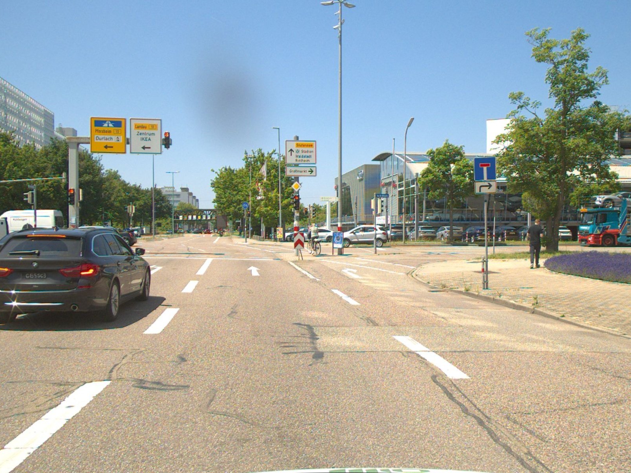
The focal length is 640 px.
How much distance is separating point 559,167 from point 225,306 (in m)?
26.8

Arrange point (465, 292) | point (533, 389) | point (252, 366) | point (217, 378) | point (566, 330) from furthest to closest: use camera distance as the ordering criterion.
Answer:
1. point (465, 292)
2. point (566, 330)
3. point (252, 366)
4. point (217, 378)
5. point (533, 389)

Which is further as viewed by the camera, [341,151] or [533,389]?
[341,151]

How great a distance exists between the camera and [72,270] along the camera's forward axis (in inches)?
371

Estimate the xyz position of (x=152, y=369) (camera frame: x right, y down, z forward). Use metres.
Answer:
(-1.78, 1.39, 7.05)

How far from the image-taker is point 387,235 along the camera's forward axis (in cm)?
4832

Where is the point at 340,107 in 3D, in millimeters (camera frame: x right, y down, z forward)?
(1462, -7192, 37017)

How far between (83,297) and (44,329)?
1148 mm

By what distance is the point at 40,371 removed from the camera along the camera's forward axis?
709 cm

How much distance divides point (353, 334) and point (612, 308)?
6025mm

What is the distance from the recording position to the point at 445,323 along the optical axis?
10.8 meters

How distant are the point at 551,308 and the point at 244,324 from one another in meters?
6.32

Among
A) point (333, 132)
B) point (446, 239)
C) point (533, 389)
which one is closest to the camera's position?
point (533, 389)

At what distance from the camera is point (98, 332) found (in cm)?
980

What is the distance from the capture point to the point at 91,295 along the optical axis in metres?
9.64

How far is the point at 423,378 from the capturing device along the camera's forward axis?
6.66m

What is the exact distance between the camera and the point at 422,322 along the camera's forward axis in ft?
35.6

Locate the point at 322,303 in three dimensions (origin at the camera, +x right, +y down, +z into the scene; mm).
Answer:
(154, 1351, 13482)

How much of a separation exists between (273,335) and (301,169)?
2588 cm

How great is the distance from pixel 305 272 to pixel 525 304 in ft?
34.8

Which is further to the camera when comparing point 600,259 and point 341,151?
point 341,151

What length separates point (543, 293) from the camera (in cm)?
1514
